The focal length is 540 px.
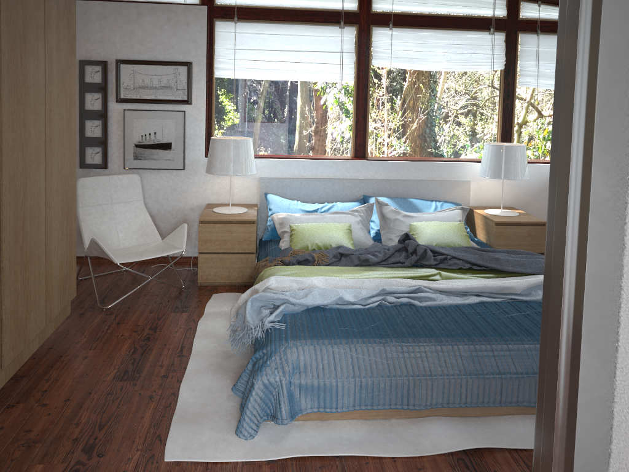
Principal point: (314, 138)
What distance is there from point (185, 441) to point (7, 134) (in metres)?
1.47

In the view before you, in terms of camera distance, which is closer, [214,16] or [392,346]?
[392,346]

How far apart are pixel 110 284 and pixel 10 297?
1.75 metres

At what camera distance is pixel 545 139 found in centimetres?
500

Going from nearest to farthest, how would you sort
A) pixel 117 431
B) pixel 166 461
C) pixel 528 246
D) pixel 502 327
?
1. pixel 166 461
2. pixel 117 431
3. pixel 502 327
4. pixel 528 246

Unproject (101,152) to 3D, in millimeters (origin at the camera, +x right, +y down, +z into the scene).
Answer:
(-1783, 117, 4477)

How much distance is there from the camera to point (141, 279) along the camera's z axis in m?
4.15

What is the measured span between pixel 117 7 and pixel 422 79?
2.70 m

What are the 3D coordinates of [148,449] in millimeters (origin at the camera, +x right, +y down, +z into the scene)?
(-660, 1238, 2136)

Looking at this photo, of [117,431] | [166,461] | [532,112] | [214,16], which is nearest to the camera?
[166,461]

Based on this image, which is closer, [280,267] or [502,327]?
[502,327]

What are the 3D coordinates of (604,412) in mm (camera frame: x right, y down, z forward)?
(361, 341, 667)

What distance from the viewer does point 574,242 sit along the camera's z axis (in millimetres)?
677

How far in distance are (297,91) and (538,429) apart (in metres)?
4.12

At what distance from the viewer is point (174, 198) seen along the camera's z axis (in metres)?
4.59

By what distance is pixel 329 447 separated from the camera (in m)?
2.15

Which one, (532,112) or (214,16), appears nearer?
(214,16)

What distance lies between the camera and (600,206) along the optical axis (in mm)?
648

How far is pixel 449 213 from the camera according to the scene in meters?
4.29

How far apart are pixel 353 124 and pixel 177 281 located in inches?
78.2

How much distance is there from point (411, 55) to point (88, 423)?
3.66 metres

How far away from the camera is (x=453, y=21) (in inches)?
191

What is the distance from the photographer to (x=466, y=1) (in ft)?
15.8
